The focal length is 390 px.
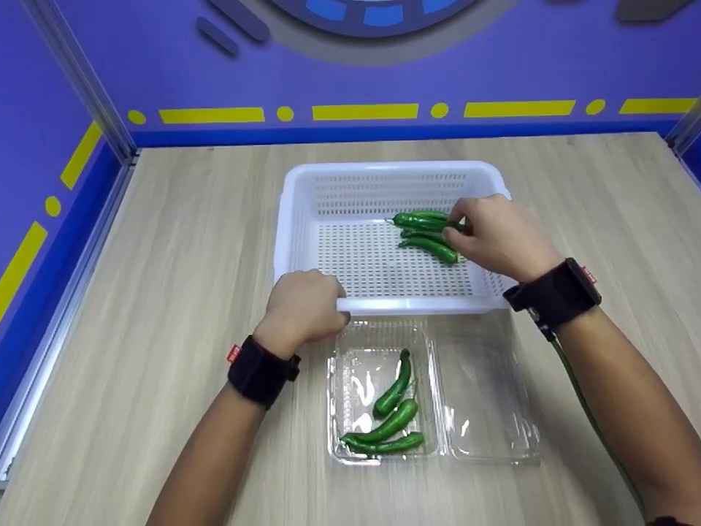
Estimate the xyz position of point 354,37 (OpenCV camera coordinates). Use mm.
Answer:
(7, -404, 685)

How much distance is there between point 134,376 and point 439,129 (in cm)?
72.5

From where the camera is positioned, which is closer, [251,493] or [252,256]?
[251,493]

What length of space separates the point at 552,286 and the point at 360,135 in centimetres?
55.8

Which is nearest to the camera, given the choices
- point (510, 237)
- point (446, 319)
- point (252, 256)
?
point (510, 237)

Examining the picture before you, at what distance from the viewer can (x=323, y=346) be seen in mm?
572

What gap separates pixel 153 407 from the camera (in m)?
0.52

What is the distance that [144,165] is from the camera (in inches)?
30.90

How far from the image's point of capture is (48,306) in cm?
64.5

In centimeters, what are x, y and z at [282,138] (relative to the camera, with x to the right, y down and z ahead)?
(-14.8, -27.2, 83.4)

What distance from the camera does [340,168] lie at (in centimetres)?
63.5

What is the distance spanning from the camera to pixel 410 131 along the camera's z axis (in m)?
0.83

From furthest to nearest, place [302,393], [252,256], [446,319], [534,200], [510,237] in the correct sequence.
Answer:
[534,200] → [252,256] → [446,319] → [302,393] → [510,237]

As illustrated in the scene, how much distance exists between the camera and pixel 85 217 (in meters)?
0.74

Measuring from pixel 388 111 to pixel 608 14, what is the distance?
0.40 meters

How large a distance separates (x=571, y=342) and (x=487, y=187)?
30.3 cm

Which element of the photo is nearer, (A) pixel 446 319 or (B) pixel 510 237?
(B) pixel 510 237

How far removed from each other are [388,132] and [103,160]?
60.7 cm

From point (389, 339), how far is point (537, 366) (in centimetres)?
21.0

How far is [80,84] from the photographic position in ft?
2.34

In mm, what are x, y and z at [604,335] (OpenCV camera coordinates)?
(249, 71, 391)

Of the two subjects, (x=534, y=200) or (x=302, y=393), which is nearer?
(x=302, y=393)

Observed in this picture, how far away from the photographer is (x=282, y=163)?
2.625ft
